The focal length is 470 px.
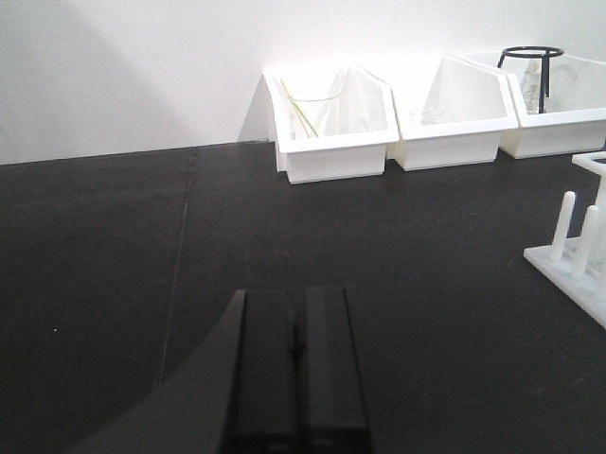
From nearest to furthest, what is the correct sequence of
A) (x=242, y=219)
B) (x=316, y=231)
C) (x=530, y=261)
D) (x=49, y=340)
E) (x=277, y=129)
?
(x=49, y=340) → (x=530, y=261) → (x=316, y=231) → (x=242, y=219) → (x=277, y=129)

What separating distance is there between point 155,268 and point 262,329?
1.273ft

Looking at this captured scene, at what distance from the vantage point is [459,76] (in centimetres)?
71.9

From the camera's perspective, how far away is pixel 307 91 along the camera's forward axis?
2.534ft

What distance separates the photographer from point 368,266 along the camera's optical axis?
17.43 inches

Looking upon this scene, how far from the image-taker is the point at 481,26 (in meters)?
0.78

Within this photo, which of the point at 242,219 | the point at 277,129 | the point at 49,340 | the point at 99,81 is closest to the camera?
the point at 49,340

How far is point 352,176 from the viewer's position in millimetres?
628

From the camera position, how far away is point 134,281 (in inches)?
17.48

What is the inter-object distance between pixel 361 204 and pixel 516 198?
0.18 metres

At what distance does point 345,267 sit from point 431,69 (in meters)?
0.48

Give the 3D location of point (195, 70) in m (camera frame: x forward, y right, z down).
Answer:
(0.741, -0.156, -0.217)

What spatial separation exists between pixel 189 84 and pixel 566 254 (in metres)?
0.58

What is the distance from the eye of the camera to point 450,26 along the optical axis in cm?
77.0

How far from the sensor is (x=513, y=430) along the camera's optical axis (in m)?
0.28

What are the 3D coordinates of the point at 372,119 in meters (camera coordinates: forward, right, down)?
(0.645, 0.109, -0.121)

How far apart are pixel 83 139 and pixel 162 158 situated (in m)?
0.14

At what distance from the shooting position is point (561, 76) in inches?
28.70

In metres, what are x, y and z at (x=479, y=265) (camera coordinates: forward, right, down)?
(0.433, 0.172, 0.054)

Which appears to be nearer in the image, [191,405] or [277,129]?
[191,405]

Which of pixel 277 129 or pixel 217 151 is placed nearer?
pixel 277 129

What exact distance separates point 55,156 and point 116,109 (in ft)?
0.43

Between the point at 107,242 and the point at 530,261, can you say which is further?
the point at 107,242
